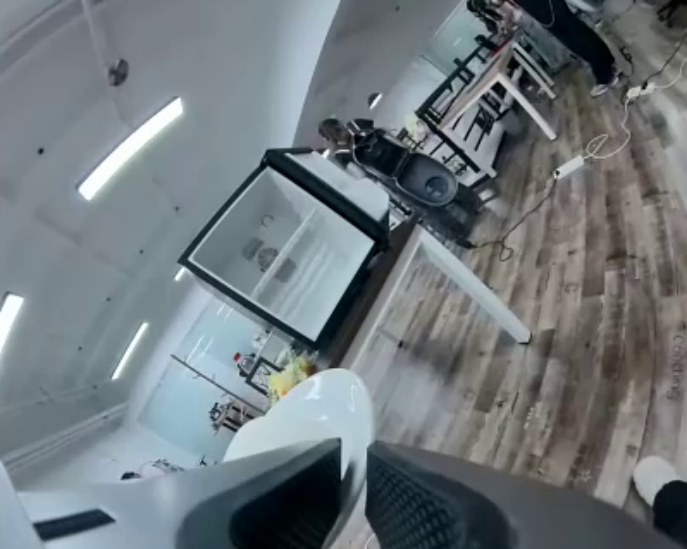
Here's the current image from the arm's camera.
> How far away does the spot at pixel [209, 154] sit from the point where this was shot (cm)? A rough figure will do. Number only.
305
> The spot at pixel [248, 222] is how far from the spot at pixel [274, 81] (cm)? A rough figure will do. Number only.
285
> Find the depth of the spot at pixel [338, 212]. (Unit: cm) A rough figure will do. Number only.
84
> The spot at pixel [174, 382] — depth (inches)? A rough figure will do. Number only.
137
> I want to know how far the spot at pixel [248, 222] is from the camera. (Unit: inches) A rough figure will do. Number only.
36
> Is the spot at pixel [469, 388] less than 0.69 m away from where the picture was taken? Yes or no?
no
